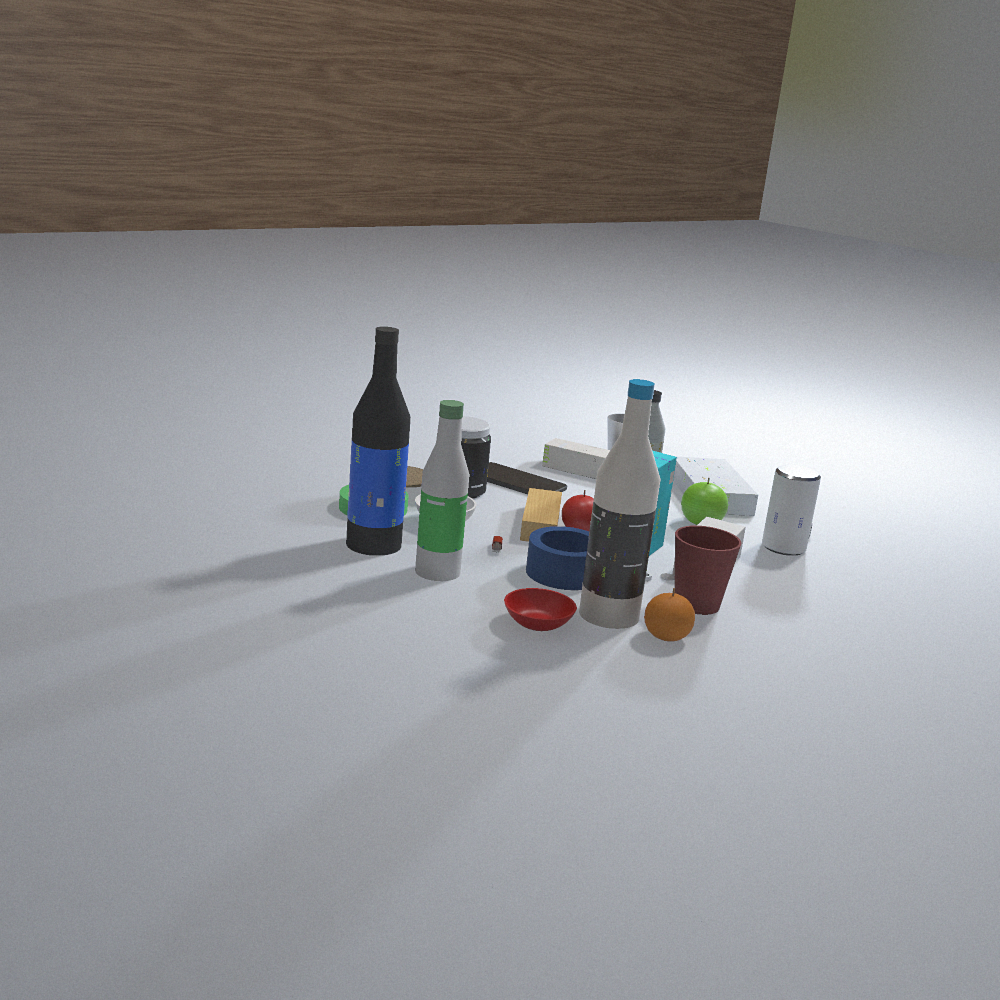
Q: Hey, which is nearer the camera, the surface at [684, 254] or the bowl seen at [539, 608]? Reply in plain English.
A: The bowl seen at [539, 608] is in front.
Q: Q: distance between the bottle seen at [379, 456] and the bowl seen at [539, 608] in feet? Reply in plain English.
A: Best guess: 1.0 ft.
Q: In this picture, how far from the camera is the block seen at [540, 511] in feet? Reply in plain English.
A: Roughly 5.5 ft.
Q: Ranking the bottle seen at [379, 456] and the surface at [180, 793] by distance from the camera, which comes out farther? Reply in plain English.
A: That would be the bottle seen at [379, 456].
